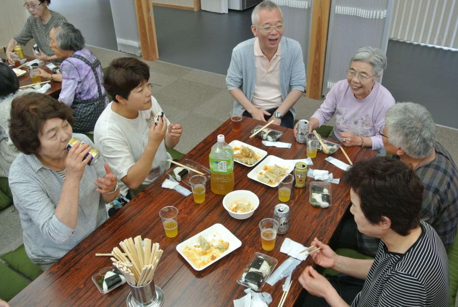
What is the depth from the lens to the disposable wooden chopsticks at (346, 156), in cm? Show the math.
Edge pixels: (340, 145), (352, 165)
Actual size across the view ≈ 14.0 cm
Size in the image = √((352 - 340)² + (165 - 145)²) = 23 px
Focal length ≈ 360 px
Depth = focal length × actual size / size in the image = 360 × 14.0 / 23 = 219.1 cm
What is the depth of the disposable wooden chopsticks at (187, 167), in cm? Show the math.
Edge pixels: (167, 159), (204, 175)
Actual size across the view ≈ 24.1 cm
Size in the image = √((204 - 167)² + (175 - 159)²) = 40 px
Depth = focal length × actual size / size in the image = 360 × 24.1 / 40 = 216.9 cm
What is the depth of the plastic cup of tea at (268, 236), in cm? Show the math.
Edge pixels: (268, 217), (268, 251)
Actual size across the view ≈ 15.1 cm
Size in the image = 251 - 217 = 34 px
Depth = focal length × actual size / size in the image = 360 × 15.1 / 34 = 159.9 cm
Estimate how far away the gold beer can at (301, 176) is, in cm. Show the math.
Edge pixels: (301, 161), (298, 188)
Actual size across the view ≈ 14.4 cm
Size in the image = √((301 - 298)² + (188 - 161)²) = 27 px
Depth = focal length × actual size / size in the image = 360 × 14.4 / 27 = 192.0 cm
